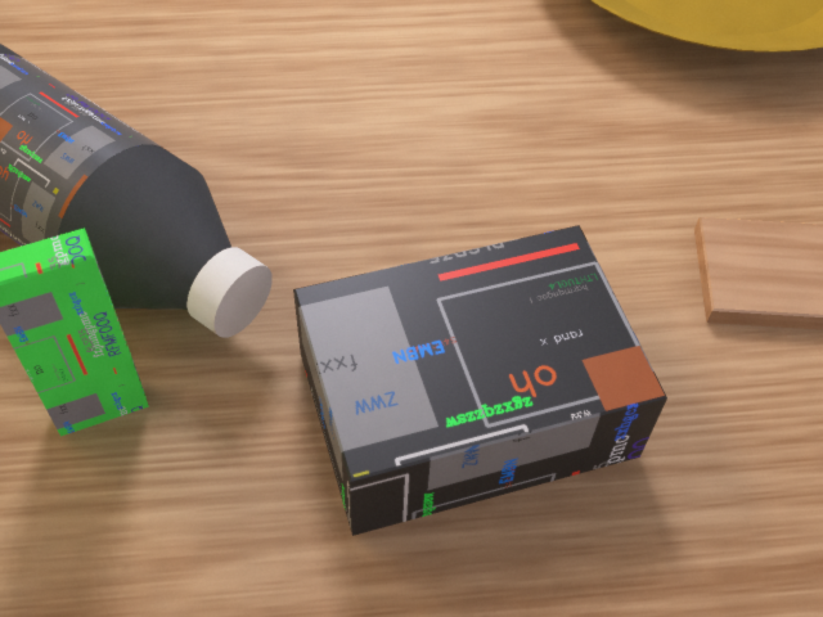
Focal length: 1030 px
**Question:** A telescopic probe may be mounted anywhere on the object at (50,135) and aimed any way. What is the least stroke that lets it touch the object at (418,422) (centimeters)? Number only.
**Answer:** 1.7

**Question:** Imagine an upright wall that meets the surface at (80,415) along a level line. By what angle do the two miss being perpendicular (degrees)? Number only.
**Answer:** 90

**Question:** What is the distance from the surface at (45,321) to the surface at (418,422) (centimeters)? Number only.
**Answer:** 12.0

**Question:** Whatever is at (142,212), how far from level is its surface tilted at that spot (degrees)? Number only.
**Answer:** 32

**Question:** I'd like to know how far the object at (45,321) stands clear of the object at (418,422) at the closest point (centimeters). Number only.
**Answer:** 5.8

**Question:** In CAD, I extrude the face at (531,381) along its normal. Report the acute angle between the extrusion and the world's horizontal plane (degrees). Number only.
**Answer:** 90

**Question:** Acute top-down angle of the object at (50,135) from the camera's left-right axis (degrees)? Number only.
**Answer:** 37

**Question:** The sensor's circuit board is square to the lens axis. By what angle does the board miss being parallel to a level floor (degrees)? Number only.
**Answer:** 35

